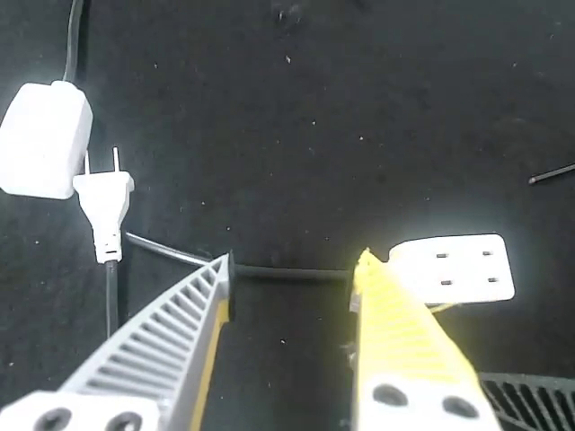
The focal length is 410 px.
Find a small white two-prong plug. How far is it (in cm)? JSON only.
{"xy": [103, 202], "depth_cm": 18.0}
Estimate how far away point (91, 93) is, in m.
0.219
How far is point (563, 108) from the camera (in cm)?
25.4
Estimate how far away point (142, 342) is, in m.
0.088
